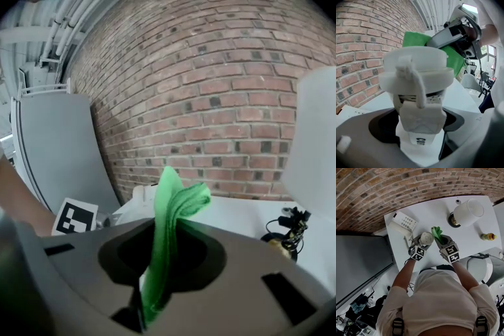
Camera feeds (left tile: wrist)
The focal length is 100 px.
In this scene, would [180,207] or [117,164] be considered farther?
[117,164]

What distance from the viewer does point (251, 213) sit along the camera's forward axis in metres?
0.290

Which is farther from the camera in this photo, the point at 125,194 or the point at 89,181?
the point at 125,194

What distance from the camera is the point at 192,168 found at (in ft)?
1.466

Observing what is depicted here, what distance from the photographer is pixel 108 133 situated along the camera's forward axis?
648mm

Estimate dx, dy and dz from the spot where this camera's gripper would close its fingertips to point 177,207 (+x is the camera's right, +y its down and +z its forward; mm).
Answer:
(18, -10, -3)

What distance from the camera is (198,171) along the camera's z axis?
17.22 inches

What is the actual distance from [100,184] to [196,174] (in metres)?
0.703

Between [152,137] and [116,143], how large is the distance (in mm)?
324

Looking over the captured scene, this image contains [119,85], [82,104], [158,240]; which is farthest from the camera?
[82,104]

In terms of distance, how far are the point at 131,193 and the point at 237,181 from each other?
2.459ft

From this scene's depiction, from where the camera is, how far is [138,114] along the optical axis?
0.470m

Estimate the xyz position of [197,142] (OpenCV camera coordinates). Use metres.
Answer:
(0.122, -0.105, 0.396)

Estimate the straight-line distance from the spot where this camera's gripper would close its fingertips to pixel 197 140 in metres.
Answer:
0.356

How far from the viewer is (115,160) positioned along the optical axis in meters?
0.716

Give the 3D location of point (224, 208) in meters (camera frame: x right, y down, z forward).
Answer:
(0.228, 0.162, 0.350)

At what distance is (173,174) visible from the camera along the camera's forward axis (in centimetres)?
12.4

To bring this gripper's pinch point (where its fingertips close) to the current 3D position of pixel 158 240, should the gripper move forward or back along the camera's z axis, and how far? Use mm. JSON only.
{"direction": "back", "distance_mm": 19}

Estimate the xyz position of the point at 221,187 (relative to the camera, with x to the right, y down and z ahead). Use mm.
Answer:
(243, 91, 413)

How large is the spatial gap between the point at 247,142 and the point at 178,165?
1.007 ft

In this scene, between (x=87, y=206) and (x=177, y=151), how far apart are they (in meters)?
0.391

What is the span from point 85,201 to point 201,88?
0.935 m

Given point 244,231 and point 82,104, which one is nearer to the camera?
point 244,231

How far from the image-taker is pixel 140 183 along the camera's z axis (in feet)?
2.186

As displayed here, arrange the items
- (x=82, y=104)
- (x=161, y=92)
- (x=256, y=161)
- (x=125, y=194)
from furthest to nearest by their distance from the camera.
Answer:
(x=125, y=194) → (x=82, y=104) → (x=161, y=92) → (x=256, y=161)

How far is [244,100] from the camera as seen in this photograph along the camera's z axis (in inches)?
10.01

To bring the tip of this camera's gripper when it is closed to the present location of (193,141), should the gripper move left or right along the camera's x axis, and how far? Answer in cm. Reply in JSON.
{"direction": "right", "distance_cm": 11.5}
